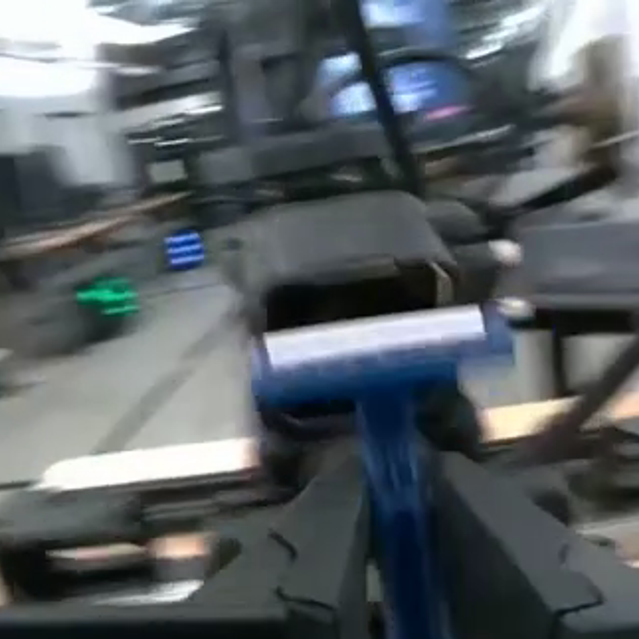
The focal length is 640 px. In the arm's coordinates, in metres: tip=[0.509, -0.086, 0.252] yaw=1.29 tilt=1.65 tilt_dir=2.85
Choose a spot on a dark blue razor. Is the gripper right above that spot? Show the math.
Dark blue razor: at (380, 357)
Going straight down, the gripper lands at: (394, 473)
Gap right in the image ≈ 0.001 m
Gap up in the image ≈ -0.008 m (measured in the arm's xy plane; from this camera angle, the point appears above the landing spot)
Image right, in the arm's axes = (cos(yaw), sin(yaw)) = (cos(1.29), sin(1.29)) = (0.277, 0.961)
Image up, in the arm's axes = (-sin(yaw), cos(yaw)) = (-0.961, 0.277)
Move = gap right × image right + gap up × image up = 0.001 × (0.277, 0.961) + (-0.008) × (-0.961, 0.277) = (0.008, -0.001) m
New position = tip + move = (0.509, -0.086) + (0.008, -0.001) = (0.517, -0.087) m
Length of the move = √(0.008² + (-0.001)²) = 0.008 m
Lined up (within 0.02 m)? 0.008 < 0.02, so yes
